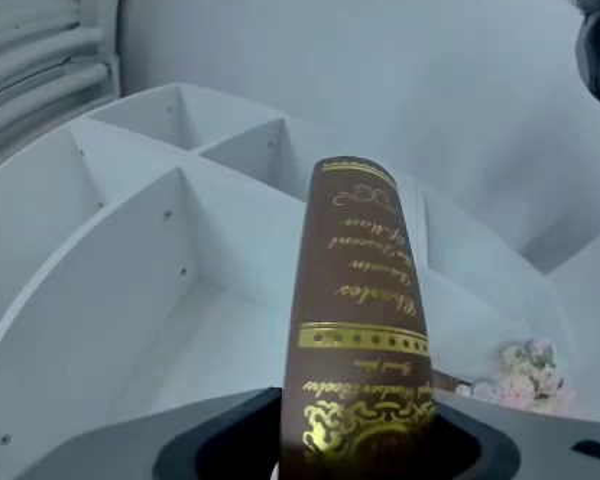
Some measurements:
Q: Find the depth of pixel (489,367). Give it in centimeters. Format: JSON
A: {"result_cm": 30.0}
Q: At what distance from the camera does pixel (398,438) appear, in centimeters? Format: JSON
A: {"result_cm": 4.7}
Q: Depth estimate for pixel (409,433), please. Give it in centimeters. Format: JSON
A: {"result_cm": 4.8}
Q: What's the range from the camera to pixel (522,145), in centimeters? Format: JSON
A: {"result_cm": 46.3}
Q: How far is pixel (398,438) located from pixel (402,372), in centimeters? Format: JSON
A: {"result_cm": 2.3}
